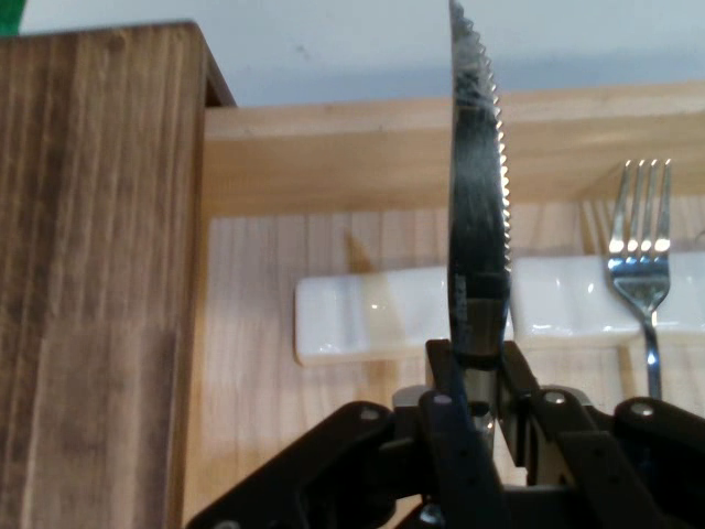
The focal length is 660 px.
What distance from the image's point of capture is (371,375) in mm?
334

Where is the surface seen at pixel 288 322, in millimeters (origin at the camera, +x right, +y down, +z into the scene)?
(-34, 31, 346)

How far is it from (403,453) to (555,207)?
0.249m

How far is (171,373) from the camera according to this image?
0.758ft

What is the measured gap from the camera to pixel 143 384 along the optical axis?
0.231 metres

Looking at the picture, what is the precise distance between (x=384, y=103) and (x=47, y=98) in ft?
0.448

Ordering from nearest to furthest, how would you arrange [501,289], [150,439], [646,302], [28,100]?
[501,289], [150,439], [28,100], [646,302]

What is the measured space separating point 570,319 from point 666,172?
0.264 ft

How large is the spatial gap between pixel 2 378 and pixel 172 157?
0.328 ft

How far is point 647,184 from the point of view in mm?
315

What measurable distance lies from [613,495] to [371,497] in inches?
1.99

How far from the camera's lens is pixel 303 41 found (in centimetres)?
43.6

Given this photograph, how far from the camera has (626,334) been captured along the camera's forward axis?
1.029ft

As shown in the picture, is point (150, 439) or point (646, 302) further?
point (646, 302)

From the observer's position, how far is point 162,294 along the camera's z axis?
24.0 cm

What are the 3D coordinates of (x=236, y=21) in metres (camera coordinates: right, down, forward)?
(-0.078, -0.162, 0.447)

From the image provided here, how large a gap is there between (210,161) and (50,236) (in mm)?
77

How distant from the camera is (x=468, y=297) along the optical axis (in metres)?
0.157

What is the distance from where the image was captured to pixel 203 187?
32.6cm

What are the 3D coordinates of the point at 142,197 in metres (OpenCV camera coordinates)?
(-0.080, -0.025, 0.254)

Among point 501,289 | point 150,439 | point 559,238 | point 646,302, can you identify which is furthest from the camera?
point 559,238

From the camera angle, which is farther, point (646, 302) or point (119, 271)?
point (646, 302)

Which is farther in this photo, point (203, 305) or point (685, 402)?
point (203, 305)
